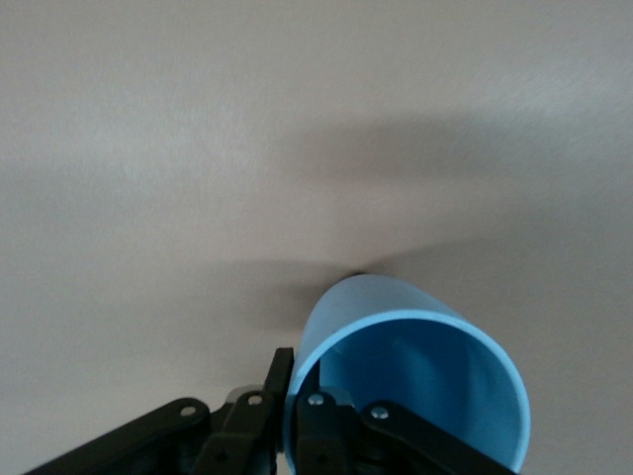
the blue cup at x=415, y=371 camera distance - 199mm
lens-to-spot at pixel x=41, y=198 distance - 204mm
the spot at pixel x=157, y=292 minus the spot at pixel x=352, y=429 depth - 107mm
